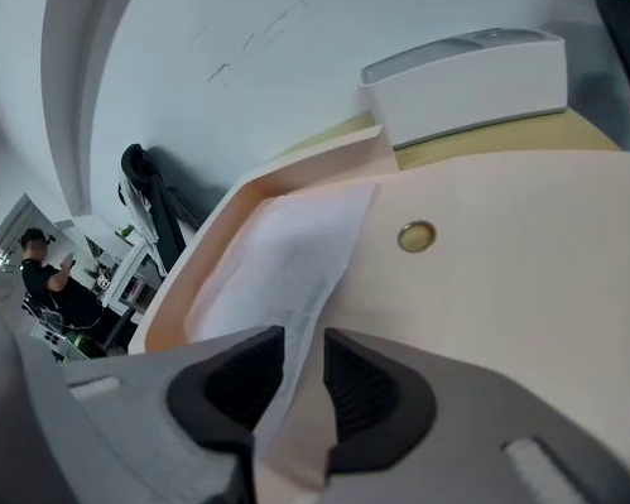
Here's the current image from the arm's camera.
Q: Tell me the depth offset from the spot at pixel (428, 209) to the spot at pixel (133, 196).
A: 14.4 inches.
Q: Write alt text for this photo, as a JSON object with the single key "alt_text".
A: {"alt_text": "Wide-angle view from a gripper in a room, with its two jaws in the foreground and a person sitting in the background."}
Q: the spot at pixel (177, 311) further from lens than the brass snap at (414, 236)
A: Yes.
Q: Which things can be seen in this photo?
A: There are gripper jaws, a shallow tray or box with a thin white sheet in it, a white box-like device, hanging clothes and a seated person.
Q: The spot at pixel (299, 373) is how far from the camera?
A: 5.1 inches.
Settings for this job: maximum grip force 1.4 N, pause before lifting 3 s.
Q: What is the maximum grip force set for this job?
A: 1.4 N
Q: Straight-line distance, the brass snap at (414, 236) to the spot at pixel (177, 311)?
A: 10.2 inches.
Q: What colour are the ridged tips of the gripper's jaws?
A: The ridged tips are black.
